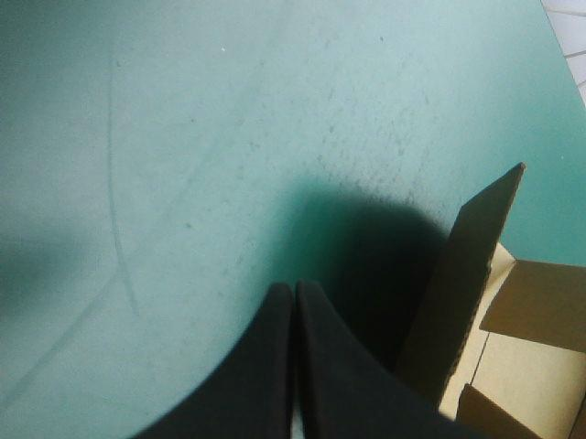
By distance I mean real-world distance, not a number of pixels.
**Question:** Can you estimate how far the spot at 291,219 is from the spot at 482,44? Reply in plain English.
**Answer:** It comes to 29.1 cm.

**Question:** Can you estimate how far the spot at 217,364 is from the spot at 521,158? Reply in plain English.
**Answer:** It comes to 40.0 cm.

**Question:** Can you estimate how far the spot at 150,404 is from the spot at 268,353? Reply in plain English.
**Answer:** It comes to 15.5 cm.

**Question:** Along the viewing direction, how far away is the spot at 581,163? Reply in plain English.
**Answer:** The depth is 61.0 cm.

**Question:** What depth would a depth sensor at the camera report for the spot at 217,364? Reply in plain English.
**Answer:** About 23.3 cm from the camera.

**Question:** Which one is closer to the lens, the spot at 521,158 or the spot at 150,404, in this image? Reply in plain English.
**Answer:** Closer: the spot at 150,404

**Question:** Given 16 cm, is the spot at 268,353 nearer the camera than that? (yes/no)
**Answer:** yes

